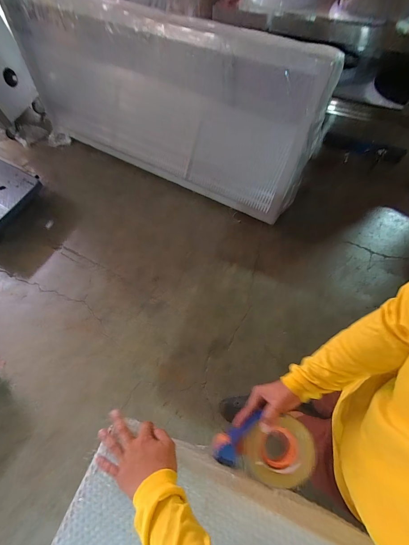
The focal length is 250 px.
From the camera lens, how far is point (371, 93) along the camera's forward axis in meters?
1.772

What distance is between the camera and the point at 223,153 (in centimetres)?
163.6

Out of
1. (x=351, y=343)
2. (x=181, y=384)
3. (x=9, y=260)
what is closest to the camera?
(x=351, y=343)

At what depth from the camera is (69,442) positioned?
1120mm

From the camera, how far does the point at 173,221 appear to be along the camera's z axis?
1679 mm

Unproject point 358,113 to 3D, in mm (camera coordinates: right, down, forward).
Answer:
(938, -957, 1655)

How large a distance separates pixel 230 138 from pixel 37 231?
139.0 cm

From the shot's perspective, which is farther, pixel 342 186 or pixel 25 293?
pixel 342 186

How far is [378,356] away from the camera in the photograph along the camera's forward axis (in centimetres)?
40.3

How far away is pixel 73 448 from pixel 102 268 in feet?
3.259

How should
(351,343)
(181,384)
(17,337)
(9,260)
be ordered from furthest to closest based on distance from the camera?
1. (9,260)
2. (17,337)
3. (181,384)
4. (351,343)

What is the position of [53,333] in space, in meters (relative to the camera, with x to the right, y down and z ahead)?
(-0.876, 0.360, 1.373)

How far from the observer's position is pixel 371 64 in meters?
1.691

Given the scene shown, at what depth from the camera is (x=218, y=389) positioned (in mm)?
1186

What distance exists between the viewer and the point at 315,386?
0.456 meters

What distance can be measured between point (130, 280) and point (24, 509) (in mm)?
1201

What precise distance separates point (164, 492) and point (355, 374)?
1.197 feet

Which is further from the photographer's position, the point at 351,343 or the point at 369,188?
the point at 369,188

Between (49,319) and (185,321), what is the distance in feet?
2.681

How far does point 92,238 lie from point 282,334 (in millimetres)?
1354

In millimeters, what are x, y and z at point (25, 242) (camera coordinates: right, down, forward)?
(-1185, -185, 1623)

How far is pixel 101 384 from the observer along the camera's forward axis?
122.7 centimetres
